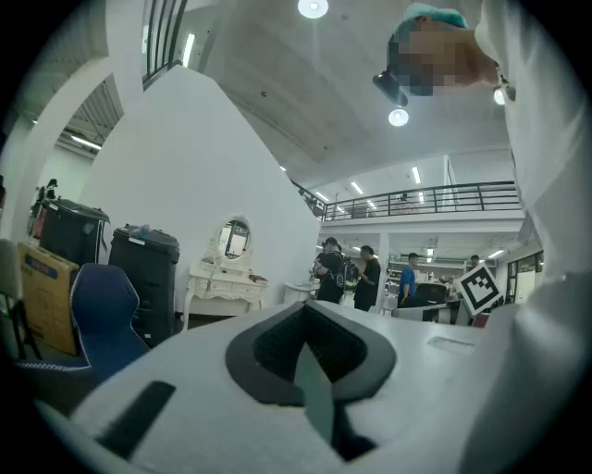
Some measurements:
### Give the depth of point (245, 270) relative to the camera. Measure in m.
Estimated at 1.846 m.

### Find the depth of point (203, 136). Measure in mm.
I'd estimate 1414 mm.

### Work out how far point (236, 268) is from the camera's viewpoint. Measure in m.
About 1.812 m from the camera.

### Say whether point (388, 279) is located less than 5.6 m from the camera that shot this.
yes

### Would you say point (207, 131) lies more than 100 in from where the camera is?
no

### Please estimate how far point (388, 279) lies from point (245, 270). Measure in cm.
Best guess: 368.3 cm.

